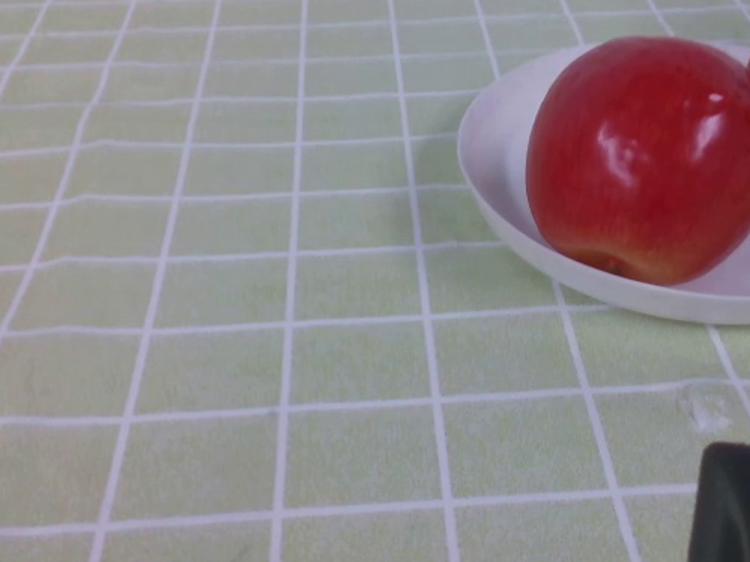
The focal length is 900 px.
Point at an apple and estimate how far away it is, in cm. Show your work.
Location: (656, 145)
Endpoints: (618, 273), (689, 41)
Size in pixels = √((689 - 618)² + (273 - 41)²) = 243 px
True size ≈ 7.7 cm
Depth = focal length × true size / size in pixels = 900 × 7.7 / 243 = 28.5 cm
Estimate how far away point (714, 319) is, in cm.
30.2
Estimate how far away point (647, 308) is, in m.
0.305
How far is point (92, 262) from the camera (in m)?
0.343
